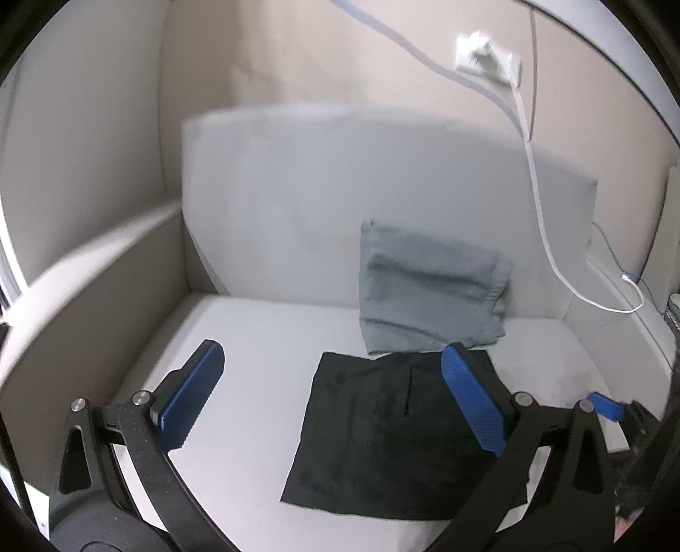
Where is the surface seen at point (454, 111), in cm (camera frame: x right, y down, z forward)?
(26.4, -35.9, 44.8)

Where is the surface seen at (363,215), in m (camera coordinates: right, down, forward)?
(0.056, -0.112, 0.480)

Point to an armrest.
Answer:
(85, 263)

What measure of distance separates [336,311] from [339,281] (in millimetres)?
70

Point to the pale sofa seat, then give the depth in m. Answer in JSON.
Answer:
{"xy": [238, 340], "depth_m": 0.475}

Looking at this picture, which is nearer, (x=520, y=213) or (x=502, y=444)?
(x=502, y=444)

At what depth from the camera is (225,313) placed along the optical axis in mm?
547

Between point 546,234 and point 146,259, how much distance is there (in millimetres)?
857

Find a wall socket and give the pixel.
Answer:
[489, 60]

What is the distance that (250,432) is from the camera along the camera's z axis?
314 mm

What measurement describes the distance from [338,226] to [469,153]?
29.5 cm

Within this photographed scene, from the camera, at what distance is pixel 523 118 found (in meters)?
0.348

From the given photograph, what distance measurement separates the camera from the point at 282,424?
1.087ft

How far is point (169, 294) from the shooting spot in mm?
549

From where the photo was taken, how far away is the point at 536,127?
0.346 metres

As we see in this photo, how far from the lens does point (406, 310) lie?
440mm

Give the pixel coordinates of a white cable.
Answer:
(538,205)

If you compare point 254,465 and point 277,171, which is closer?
point 254,465

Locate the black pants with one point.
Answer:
(395, 429)

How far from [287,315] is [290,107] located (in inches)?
17.22

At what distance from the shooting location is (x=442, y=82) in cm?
45.5

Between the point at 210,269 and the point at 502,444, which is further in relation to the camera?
the point at 210,269
